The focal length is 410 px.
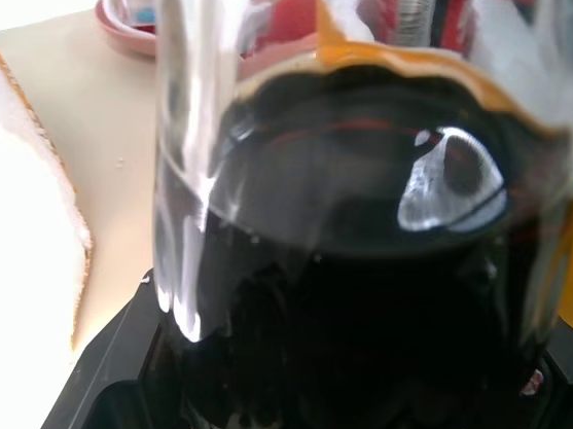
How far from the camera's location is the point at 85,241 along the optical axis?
20.8cm

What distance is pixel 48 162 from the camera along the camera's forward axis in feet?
0.620

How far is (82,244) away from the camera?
0.675 feet

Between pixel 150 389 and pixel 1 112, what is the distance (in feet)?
0.503

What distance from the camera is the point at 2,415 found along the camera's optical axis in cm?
14.9

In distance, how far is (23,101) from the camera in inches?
7.12

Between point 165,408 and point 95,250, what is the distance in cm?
16.4

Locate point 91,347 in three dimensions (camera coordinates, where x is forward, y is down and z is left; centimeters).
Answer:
(6.3, 2.1, 3.1)

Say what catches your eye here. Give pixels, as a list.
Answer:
- dark bottle (370, 269)

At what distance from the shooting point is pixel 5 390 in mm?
155

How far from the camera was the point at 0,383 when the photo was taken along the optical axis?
157mm

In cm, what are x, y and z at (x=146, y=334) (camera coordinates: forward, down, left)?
(6.4, 1.9, 2.2)

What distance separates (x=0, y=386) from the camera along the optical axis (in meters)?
0.157

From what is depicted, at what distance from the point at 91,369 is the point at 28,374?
132 mm
